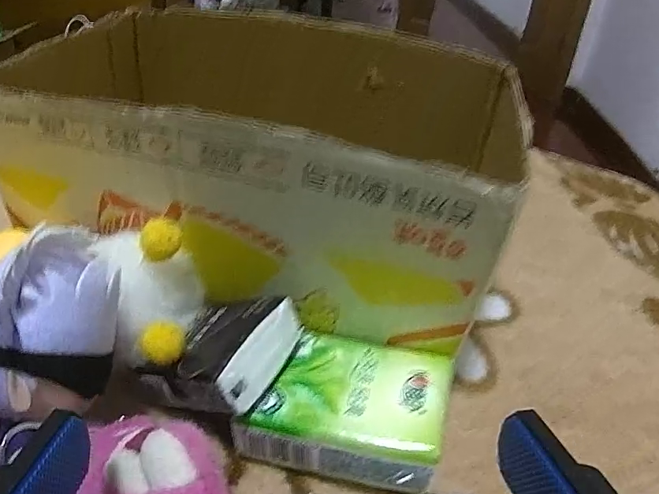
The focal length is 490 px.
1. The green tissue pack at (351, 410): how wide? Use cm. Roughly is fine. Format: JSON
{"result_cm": 6}
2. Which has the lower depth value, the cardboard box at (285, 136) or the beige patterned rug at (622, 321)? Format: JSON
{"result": "cardboard box"}
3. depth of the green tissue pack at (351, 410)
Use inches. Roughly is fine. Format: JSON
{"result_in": 6}
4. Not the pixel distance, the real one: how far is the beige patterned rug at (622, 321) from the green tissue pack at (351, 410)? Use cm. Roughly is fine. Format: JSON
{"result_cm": 19}
